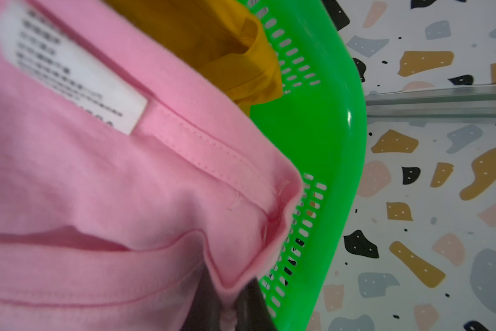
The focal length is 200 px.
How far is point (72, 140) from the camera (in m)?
0.063
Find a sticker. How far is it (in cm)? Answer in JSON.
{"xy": [37, 48], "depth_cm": 5.2}
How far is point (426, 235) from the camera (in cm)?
23.8
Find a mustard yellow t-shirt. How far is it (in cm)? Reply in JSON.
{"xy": [174, 5], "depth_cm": 11.1}
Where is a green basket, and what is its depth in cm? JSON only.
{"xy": [314, 122], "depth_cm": 16.2}
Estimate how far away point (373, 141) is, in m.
0.326
